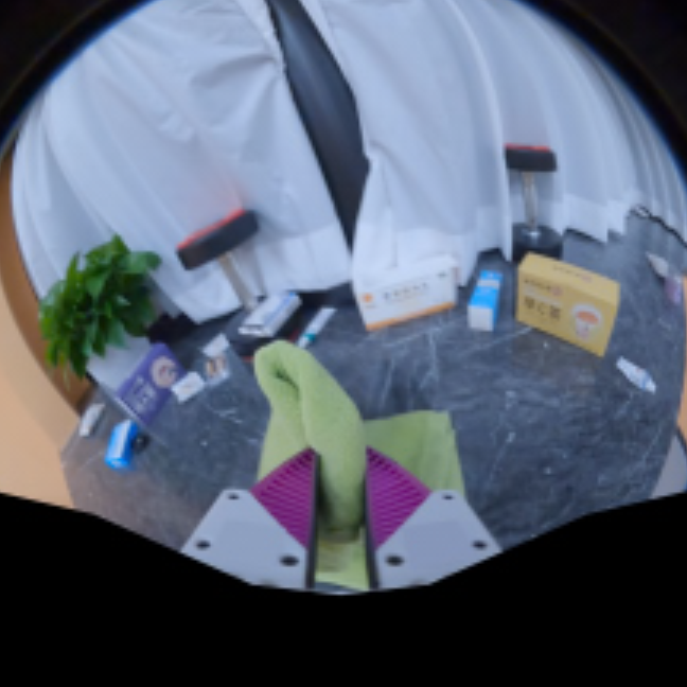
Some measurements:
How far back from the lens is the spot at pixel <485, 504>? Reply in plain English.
The z-distance from the camera to the spot at pixel <485, 504> is 21.8 centimetres.
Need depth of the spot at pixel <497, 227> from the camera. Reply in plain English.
Relative to the camera, the spot at pixel <497, 227> sits at a depth of 50.0 centimetres.
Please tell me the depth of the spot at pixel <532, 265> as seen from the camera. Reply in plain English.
From the lens, the spot at pixel <532, 265> is about 32.8 centimetres away.
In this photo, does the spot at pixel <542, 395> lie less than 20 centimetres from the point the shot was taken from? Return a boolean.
False
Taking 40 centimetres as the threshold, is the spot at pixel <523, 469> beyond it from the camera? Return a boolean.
False
